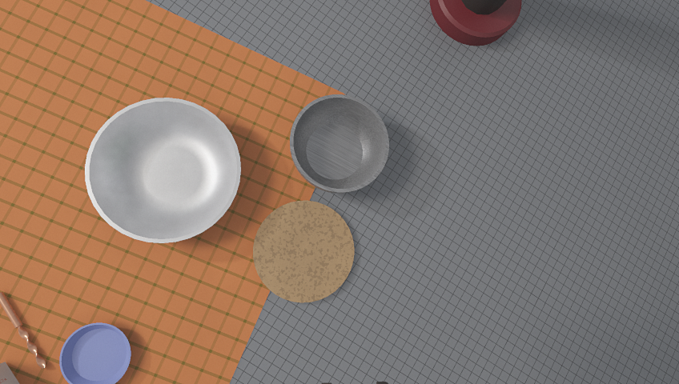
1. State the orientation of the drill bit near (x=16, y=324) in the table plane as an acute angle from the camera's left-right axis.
57 degrees
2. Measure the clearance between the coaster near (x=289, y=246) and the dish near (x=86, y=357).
4.3 in
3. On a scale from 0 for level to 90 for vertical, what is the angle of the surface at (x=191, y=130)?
38 degrees
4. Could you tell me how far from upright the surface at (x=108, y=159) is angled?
41 degrees
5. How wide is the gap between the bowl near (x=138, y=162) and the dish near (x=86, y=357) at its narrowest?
2.8 in
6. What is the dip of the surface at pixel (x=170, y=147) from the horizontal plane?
0 degrees
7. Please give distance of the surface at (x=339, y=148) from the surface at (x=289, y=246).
3.9 in
